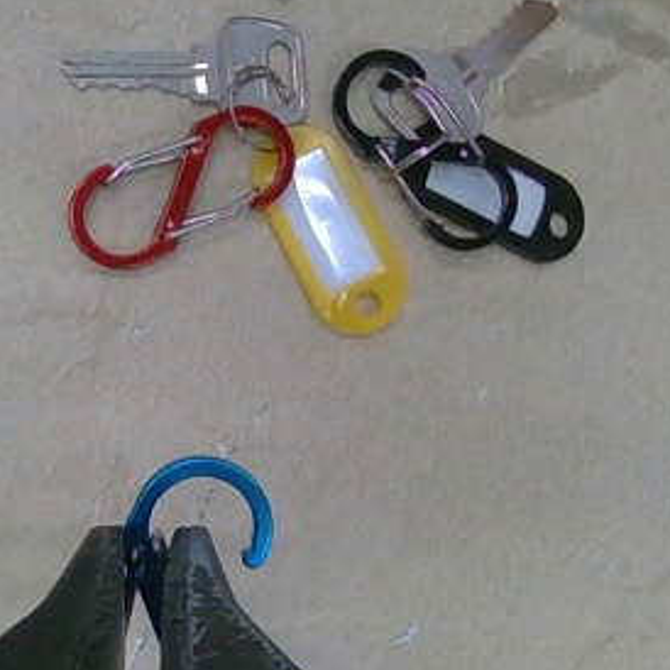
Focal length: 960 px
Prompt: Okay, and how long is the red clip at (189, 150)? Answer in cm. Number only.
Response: 5.1

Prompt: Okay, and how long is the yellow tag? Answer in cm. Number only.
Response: 4.1

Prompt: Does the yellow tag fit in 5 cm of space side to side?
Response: Yes.

